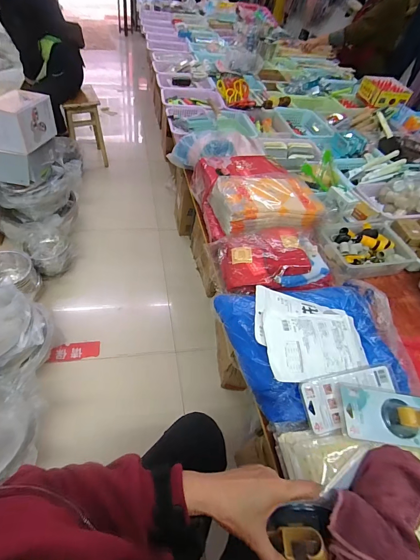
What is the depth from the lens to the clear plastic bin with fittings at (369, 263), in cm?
103.8
